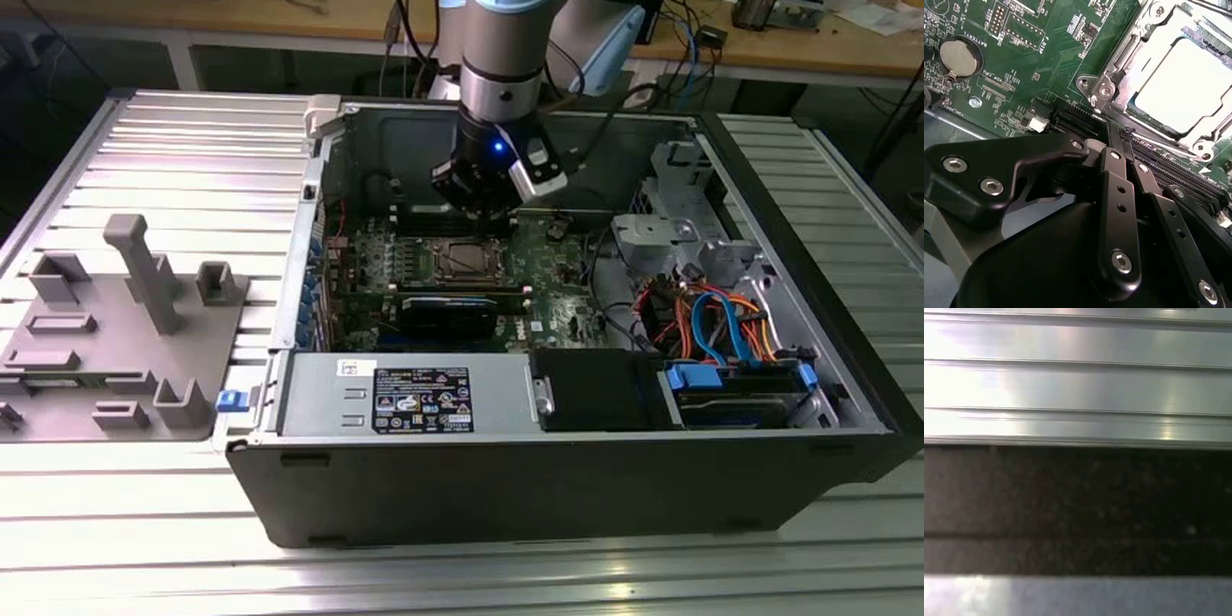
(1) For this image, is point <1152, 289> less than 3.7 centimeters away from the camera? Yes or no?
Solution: No
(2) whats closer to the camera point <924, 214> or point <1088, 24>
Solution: point <924, 214>
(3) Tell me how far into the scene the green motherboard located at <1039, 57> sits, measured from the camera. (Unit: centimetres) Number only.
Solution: 14.2
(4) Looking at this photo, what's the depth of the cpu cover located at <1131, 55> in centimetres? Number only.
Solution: 12.9
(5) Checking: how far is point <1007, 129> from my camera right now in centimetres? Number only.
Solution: 17.2
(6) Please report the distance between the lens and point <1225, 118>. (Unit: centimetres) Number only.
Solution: 14.3
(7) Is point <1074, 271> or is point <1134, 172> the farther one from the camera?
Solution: point <1134, 172>
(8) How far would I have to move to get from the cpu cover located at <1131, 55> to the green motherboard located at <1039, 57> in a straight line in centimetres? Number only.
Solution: 5.0
